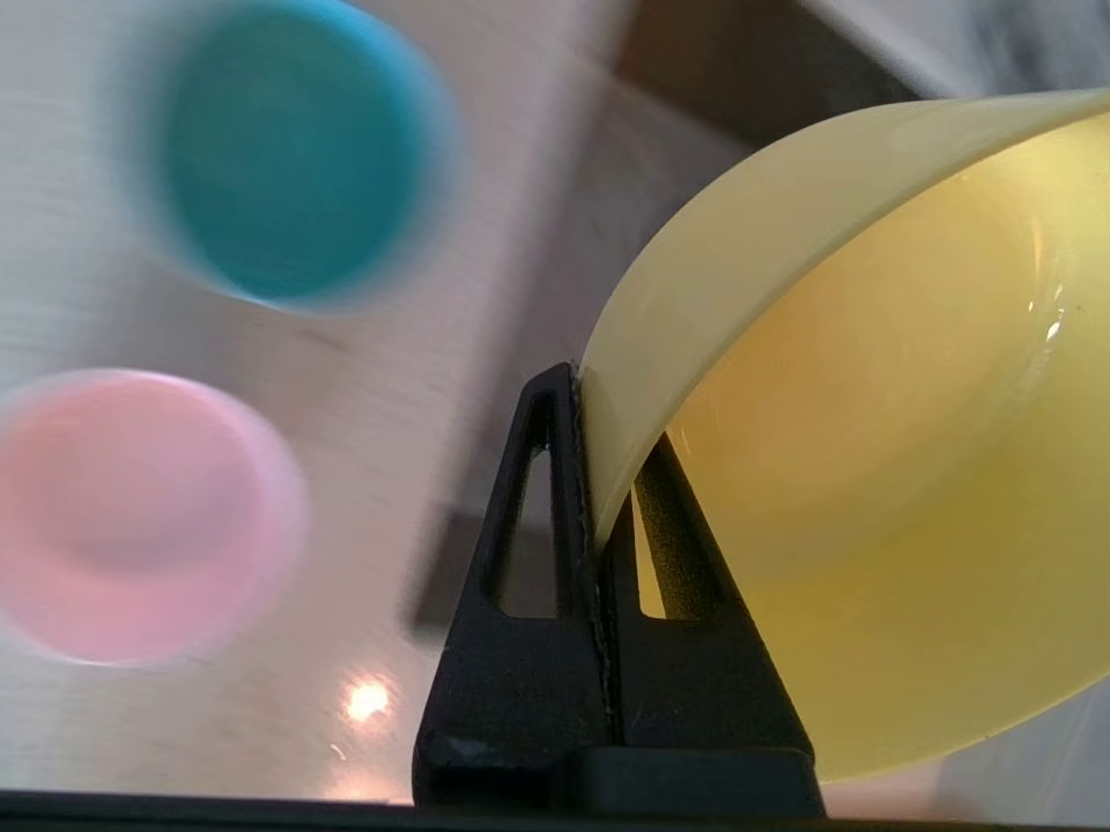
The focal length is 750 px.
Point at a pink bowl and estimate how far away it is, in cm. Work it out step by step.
Position in the image: (133, 506)
Opposite edges: (102, 662), (160, 375)
Apparent span = sqrt((160 - 102)^2 + (662 - 375)^2) = 293 px
Real span ≈ 11.8 cm
Depth = focal length * real span / apparent span = 750 * 11.8 / 293 = 30.2 cm
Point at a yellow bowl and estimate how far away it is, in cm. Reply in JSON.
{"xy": [919, 327], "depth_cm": 15.3}
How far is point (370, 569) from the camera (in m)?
0.380
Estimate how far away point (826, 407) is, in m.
0.164
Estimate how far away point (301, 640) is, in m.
0.373
